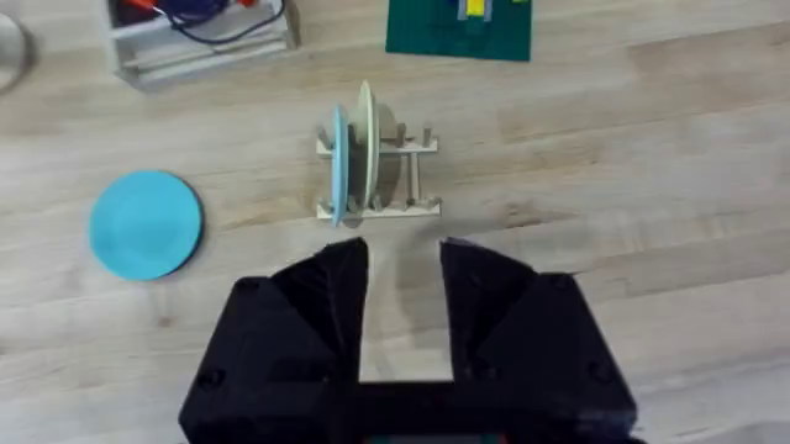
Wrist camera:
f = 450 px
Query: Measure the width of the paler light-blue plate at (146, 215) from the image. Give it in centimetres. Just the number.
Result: 11.6
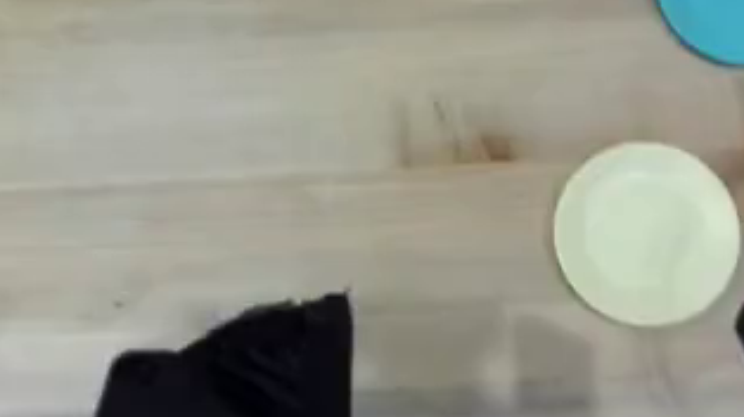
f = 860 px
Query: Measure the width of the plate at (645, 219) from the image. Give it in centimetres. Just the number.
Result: 11.5
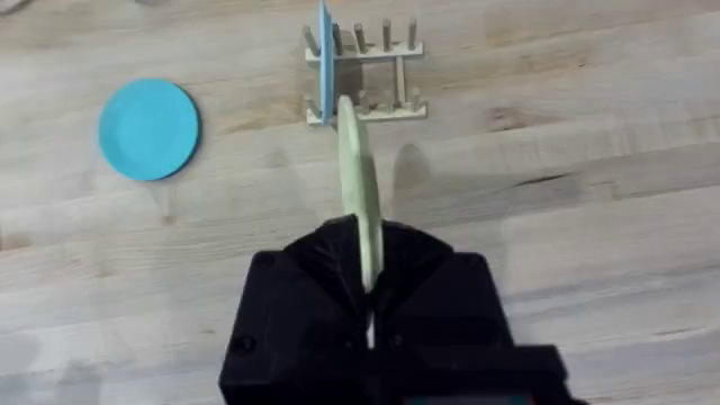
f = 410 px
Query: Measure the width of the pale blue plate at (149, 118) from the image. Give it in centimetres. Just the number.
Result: 11.4
